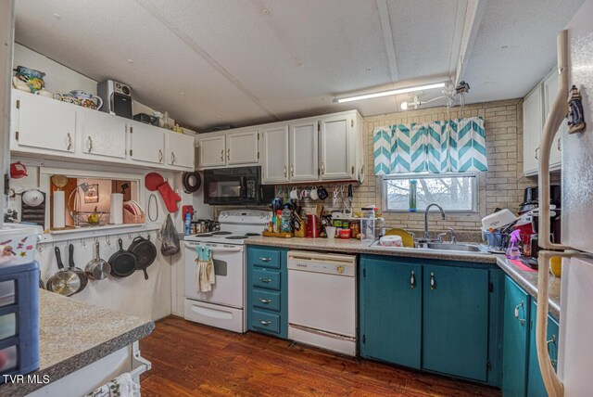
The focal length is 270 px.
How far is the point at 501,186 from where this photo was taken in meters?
2.55

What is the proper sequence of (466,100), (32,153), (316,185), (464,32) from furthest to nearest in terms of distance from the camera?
1. (316,185)
2. (466,100)
3. (32,153)
4. (464,32)

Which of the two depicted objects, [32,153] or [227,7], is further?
[32,153]

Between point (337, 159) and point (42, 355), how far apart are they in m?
2.48

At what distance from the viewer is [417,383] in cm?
201

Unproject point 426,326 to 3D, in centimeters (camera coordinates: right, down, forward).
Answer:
(99, 98, 207)

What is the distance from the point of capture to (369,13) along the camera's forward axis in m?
1.65

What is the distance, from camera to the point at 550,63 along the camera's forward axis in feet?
6.03

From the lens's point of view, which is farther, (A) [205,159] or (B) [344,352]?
(A) [205,159]

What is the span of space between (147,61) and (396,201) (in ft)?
8.84

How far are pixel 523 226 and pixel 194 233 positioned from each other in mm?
3207

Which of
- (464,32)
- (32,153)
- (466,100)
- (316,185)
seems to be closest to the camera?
(464,32)

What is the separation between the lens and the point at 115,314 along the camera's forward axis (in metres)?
1.01

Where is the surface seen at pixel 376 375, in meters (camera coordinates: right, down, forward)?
(0.62, 1.37, 2.11)

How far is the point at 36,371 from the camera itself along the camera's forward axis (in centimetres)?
67

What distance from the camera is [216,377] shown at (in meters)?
2.10

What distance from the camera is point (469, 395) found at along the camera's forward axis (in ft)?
6.19

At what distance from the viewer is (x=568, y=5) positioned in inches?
50.4

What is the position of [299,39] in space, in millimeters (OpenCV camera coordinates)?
(23, -1119, 1917)

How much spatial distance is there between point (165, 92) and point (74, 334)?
252 centimetres

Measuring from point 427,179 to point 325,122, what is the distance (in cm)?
121

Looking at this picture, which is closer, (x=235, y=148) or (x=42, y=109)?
(x=42, y=109)

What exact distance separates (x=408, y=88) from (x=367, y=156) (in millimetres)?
874
